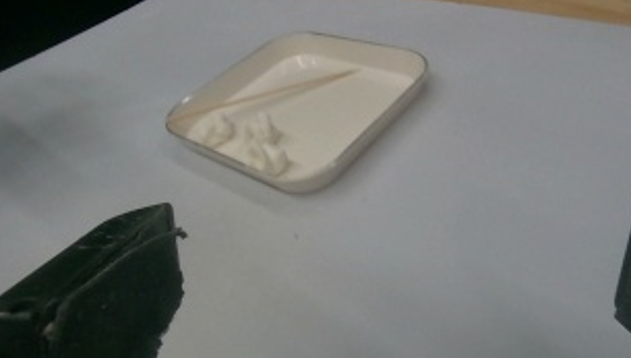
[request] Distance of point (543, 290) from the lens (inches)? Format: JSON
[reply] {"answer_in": 7.3}
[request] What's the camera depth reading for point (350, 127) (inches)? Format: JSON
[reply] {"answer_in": 11.9}
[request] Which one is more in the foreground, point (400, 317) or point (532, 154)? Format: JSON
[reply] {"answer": "point (400, 317)"}
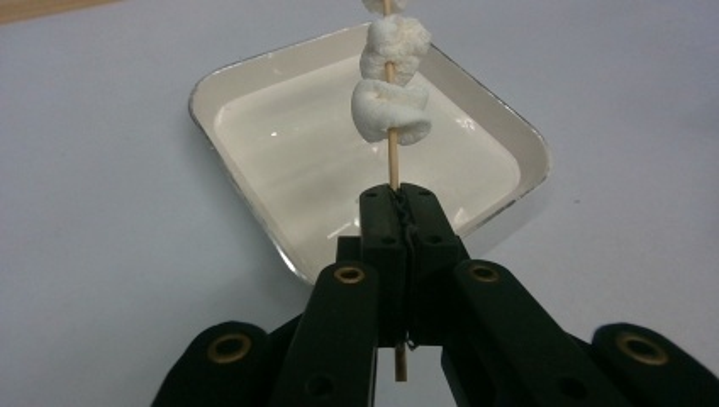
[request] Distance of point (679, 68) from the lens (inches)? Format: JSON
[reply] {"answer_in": 11.1}
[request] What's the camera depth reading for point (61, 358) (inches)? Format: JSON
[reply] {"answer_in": 5.3}
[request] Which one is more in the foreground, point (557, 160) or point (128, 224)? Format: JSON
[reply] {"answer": "point (128, 224)"}
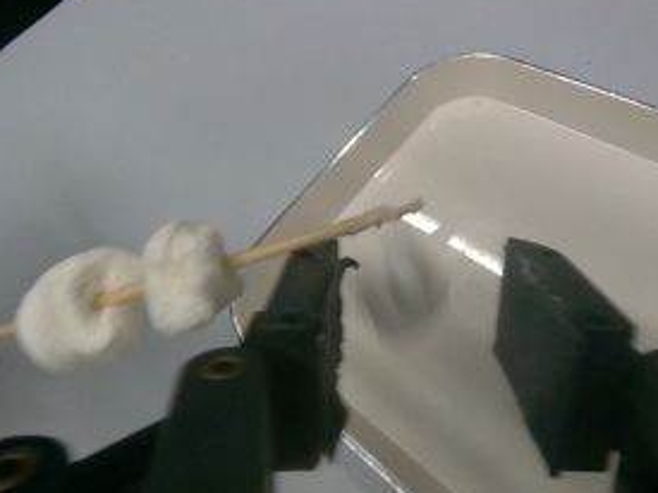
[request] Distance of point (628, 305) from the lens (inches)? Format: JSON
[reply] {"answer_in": 6.2}
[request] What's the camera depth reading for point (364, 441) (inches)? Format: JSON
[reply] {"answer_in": 6.2}
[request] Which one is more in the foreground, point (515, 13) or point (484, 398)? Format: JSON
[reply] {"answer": "point (484, 398)"}
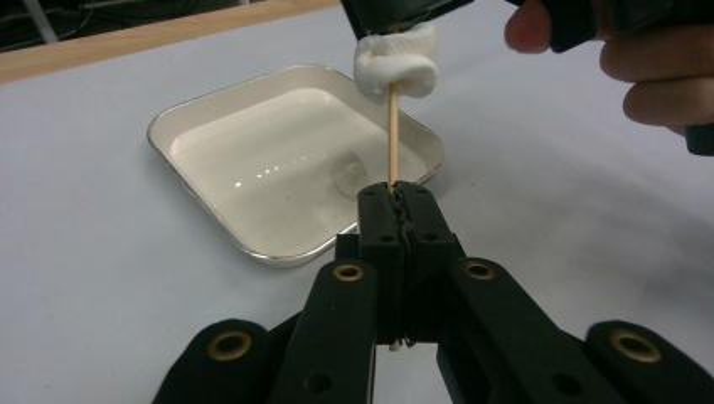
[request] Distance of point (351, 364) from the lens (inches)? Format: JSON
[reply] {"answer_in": 2.0}
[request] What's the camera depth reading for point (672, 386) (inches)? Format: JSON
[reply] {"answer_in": 1.9}
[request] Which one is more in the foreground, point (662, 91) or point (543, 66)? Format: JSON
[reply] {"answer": "point (662, 91)"}
